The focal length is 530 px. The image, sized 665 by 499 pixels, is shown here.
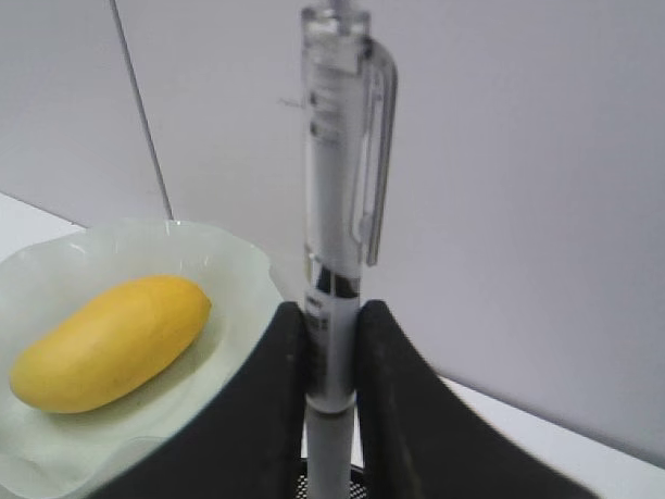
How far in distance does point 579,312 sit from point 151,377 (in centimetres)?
25.4

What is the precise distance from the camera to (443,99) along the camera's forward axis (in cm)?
23.7

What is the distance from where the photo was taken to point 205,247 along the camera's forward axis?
1.265ft

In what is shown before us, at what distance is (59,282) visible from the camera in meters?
0.378

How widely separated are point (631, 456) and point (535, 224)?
0.145m

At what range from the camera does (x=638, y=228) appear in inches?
8.77

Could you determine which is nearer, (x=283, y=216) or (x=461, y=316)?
(x=461, y=316)

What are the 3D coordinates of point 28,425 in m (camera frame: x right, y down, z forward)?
(-0.176, 0.102, 0.318)

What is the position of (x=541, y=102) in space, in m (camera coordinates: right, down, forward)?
(0.085, -0.060, 0.215)

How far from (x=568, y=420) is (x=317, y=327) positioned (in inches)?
9.69

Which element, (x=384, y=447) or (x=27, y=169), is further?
(x=27, y=169)

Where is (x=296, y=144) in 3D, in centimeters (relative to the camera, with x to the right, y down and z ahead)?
(-2.0, -5.9, 29.8)

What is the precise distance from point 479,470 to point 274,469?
2.4 centimetres

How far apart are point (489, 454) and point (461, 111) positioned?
19.3 centimetres

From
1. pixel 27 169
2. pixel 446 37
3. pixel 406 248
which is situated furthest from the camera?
pixel 27 169

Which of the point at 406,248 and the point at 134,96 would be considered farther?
the point at 134,96

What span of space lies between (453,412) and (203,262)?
32.8 centimetres

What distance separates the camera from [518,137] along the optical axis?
22.8cm

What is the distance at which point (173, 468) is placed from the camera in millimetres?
65

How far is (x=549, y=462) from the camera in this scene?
0.938 ft

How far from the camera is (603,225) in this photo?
0.230 m

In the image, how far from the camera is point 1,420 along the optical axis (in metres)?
0.317

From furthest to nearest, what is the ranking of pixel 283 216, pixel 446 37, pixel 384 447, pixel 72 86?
pixel 72 86
pixel 283 216
pixel 446 37
pixel 384 447
